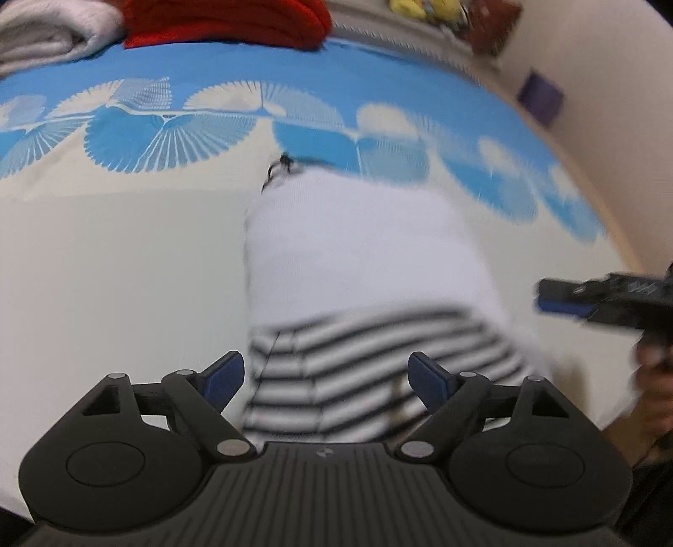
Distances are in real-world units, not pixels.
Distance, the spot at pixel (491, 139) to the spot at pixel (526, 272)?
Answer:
About 47.1 cm
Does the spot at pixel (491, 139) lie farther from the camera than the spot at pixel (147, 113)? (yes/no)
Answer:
Yes
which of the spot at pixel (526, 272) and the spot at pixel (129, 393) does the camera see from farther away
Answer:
The spot at pixel (526, 272)
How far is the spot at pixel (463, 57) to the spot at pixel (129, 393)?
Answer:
About 168.0 cm
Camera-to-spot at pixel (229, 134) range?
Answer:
About 39.1 cm
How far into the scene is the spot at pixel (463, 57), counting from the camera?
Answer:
About 111.3 cm
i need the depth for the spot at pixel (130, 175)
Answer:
About 30.2 cm
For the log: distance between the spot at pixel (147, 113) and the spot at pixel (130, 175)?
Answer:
About 16.3 cm
